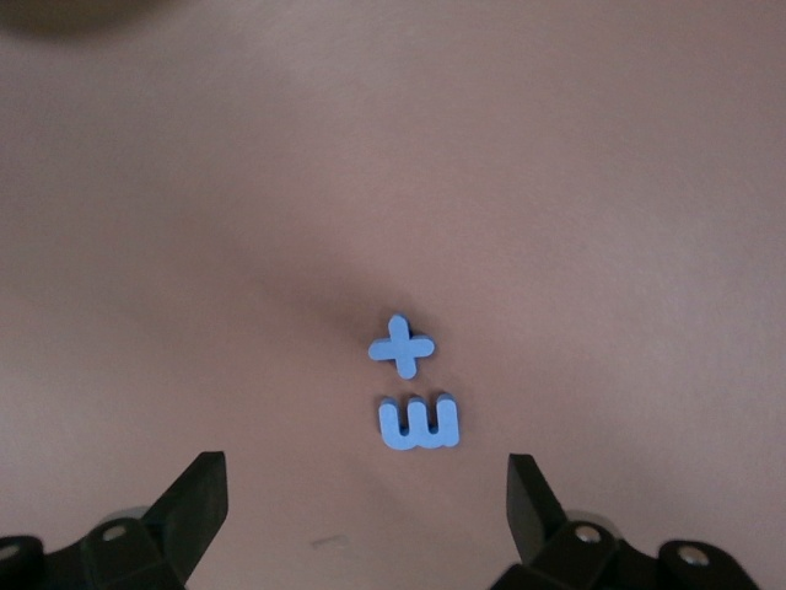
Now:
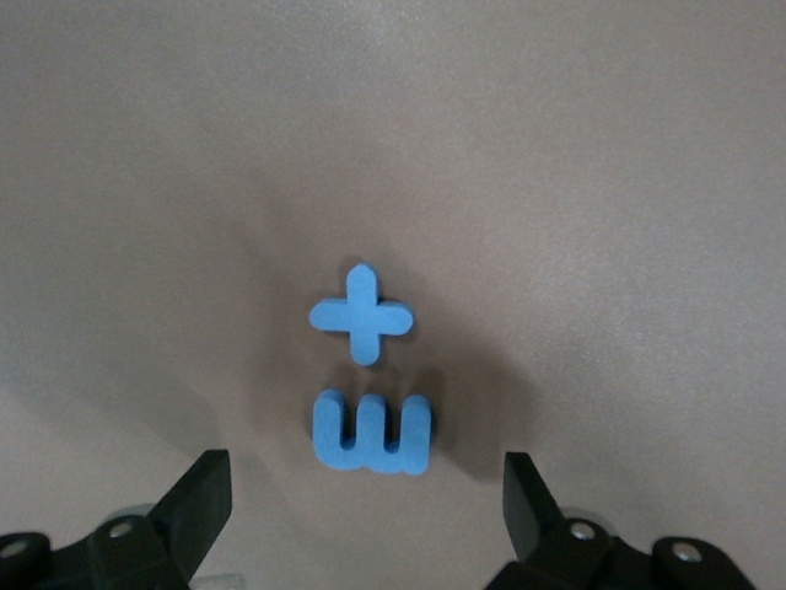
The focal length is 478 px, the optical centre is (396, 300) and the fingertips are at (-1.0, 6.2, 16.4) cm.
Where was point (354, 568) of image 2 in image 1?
[421, 518]
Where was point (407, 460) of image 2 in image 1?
[444, 437]
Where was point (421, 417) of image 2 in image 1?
[450, 408]
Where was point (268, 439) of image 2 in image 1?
[351, 436]
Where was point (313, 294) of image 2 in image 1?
[368, 338]
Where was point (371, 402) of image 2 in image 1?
[415, 402]
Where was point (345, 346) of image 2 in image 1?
[393, 368]
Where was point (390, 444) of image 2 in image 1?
[432, 428]
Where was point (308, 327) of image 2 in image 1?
[368, 359]
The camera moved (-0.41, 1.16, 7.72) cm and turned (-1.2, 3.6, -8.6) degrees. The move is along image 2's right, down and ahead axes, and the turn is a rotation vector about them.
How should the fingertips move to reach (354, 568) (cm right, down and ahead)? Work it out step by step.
Match in image 1: (421, 518)
Lens distortion: small
Corrected for the turn = (421, 518) rotated by (1.2, -3.6, 8.6) degrees = (359, 505)
Shift in y = 505 - 568 = -63 px
Pixels from centre = 505 - 300 = 205 px
Depth = (focal length * move down - pixels from centre * move ahead) / shift = (478 * 1.16 - 205 * 7.72) / (-63) = (554.48 - 1582.6) / (-63) = -1028.12 / (-63) = 16.3 cm
Right of the camera = (x - centre x) * depth / focal length = (354 - 396) * 16.3 / 478 = -1.4 cm
Down from the camera = (y - centre y) * depth / focal length = (568 - 300) * 16.3 / 478 = 9.1 cm
Offset = (right, down, depth) - fingertips = (-1.4, 9.1, 16.3) - (-1.0, 6.2, 16.4) = (-0.4, 2.9, -0.1) cm
Between the fingers? no
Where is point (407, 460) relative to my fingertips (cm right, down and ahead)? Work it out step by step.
Match in image 1: (444, 437)
Lens distortion: small
Corrected for the turn = (444, 437) rotated by (1.2, -3.6, 8.6) degrees = (394, 429)
Shift in y = 429 - 460 = -31 px
Pixels from centre = 429 - 300 = 129 px
Depth = (focal length * move down - pixels from centre * move ahead) / shift = (478 * 1.16 - 129 * 7.72) / (-31) = (554.48 - 995.88) / (-31) = -441.4 / (-31) = 14.2 cm
Right of the camera = (x - centre x) * depth / focal length = (407 - 396) * 14.2 / 478 = 0.3 cm
Down from the camera = (y - centre y) * depth / focal length = (460 - 300) * 14.2 / 478 = 4.8 cm
Offset = (right, down, depth) - fingertips = (0.3, 4.8, 14.2) - (-1.0, 6.2, 16.4) = (1.3, -1.4, -2.2) cm
Between the fingers? maybe
